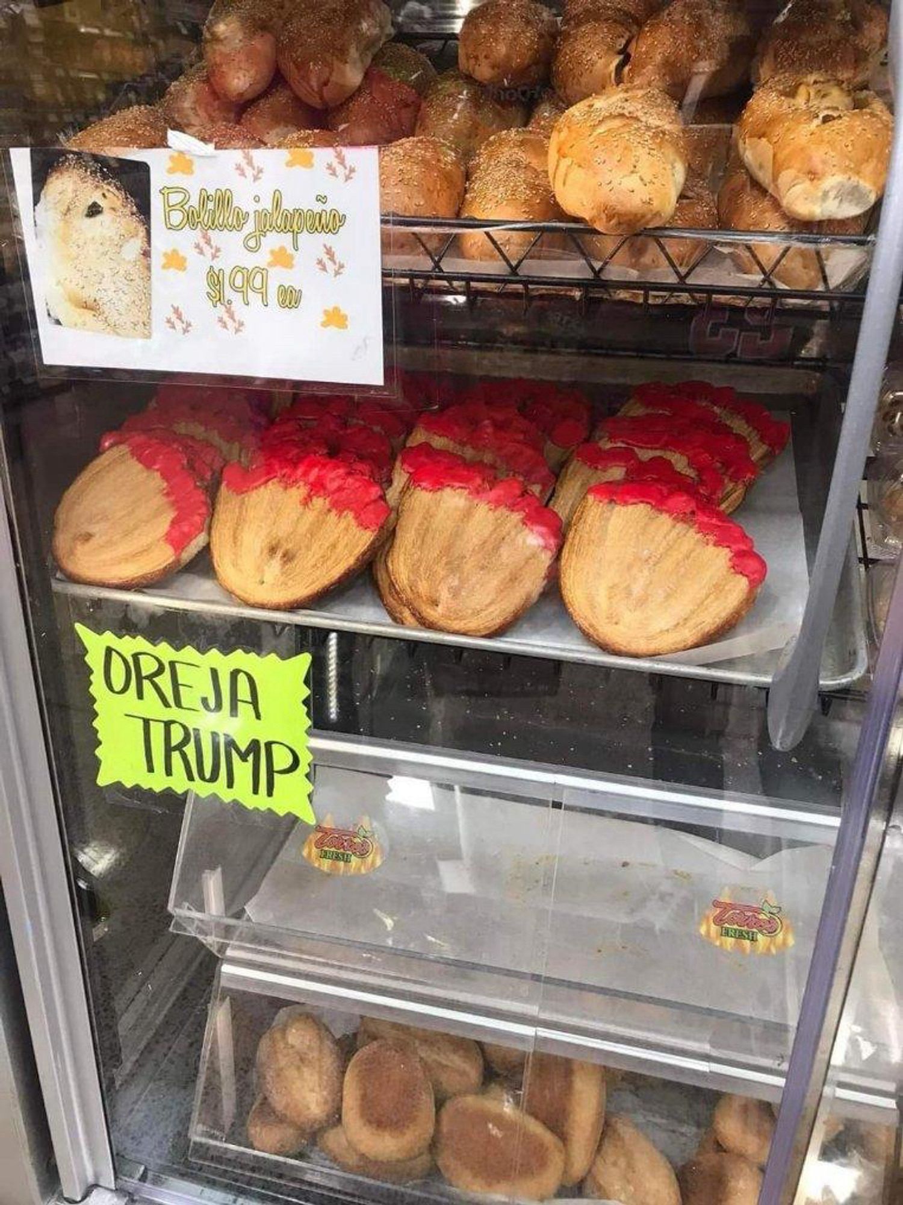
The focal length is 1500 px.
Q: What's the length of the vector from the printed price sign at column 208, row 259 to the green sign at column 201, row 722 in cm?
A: 32.1 centimetres
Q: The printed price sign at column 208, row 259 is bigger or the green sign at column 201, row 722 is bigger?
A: The printed price sign
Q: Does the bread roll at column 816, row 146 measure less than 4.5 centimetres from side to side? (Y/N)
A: N
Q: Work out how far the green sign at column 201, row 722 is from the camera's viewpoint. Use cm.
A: 103.0 centimetres
